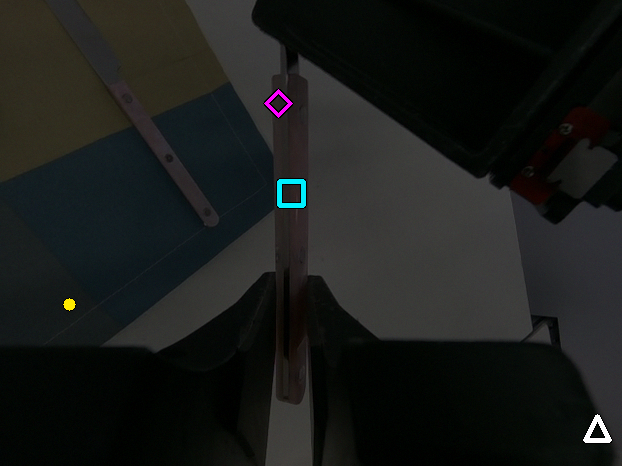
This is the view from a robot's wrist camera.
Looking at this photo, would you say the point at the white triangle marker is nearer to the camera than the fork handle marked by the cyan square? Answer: yes
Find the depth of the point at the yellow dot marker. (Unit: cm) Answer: about 22.7 centimeters
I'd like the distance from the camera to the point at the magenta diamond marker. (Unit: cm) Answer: about 11.9 centimeters
